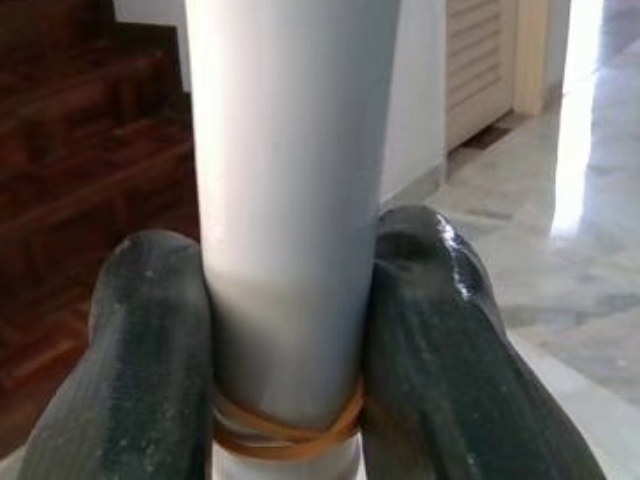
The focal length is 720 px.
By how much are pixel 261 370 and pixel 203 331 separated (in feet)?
0.036

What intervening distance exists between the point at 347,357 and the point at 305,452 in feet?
0.050

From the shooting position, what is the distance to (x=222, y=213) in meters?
0.077

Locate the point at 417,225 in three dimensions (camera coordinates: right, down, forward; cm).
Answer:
(1.3, -0.2, 9.8)

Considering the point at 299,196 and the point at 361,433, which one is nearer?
the point at 299,196

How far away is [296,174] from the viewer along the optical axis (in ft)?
0.235

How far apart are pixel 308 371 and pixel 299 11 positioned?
4.2cm

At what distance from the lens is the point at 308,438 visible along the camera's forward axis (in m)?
0.091

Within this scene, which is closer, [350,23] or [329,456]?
[350,23]

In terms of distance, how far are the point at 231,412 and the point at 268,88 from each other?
4.2cm

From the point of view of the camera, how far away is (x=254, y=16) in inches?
2.54

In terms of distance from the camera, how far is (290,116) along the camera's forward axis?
6.9 centimetres

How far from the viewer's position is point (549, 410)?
7.0 centimetres

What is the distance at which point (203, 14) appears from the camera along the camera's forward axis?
0.067m

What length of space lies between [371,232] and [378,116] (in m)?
0.014

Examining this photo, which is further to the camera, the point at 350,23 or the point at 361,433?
the point at 361,433

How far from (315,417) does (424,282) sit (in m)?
0.022

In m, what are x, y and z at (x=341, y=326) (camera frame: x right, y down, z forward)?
(0.002, 0.010, 0.083)

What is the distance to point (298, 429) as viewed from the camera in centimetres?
8.9

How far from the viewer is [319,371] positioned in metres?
0.085

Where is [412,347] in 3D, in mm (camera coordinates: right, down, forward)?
(9, 11, 77)
